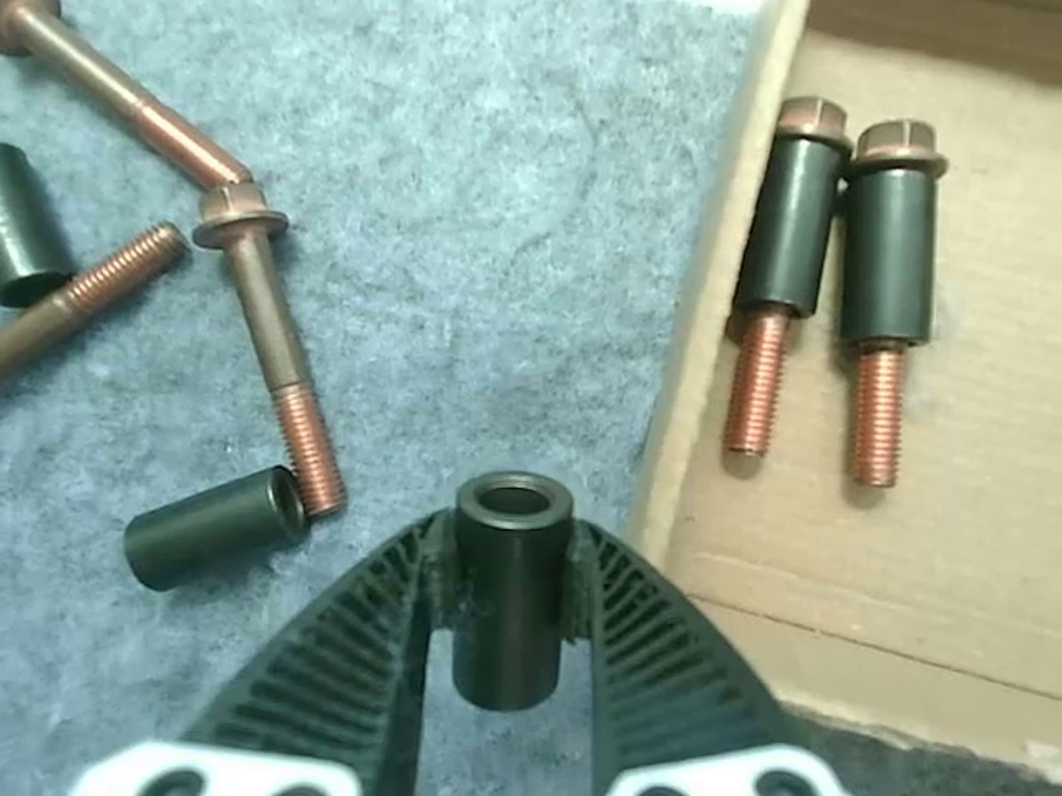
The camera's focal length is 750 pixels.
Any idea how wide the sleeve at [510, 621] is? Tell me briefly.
The real-world width of the sleeve at [510, 621] is close to 1.6 cm.
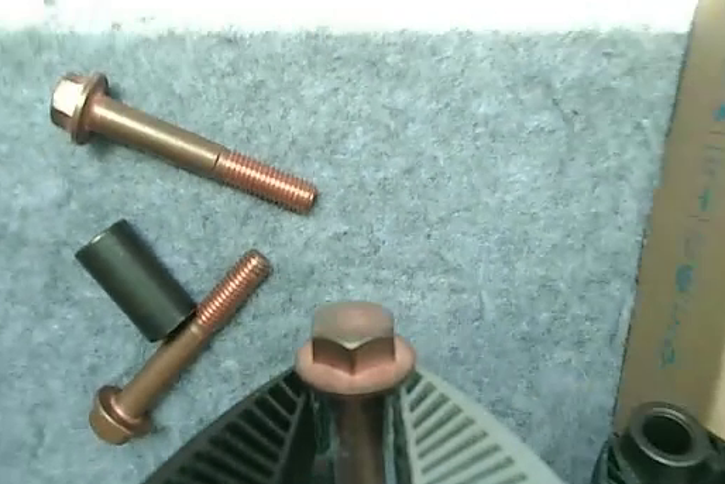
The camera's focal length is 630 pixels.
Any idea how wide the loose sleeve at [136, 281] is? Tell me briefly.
The real-world width of the loose sleeve at [136, 281] is close to 1.7 cm.
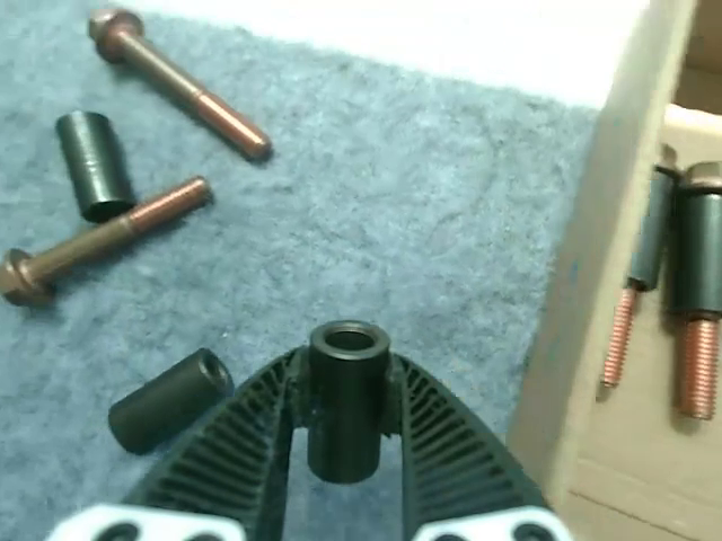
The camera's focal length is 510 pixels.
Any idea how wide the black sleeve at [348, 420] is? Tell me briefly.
The real-world width of the black sleeve at [348, 420] is close to 1.8 cm.
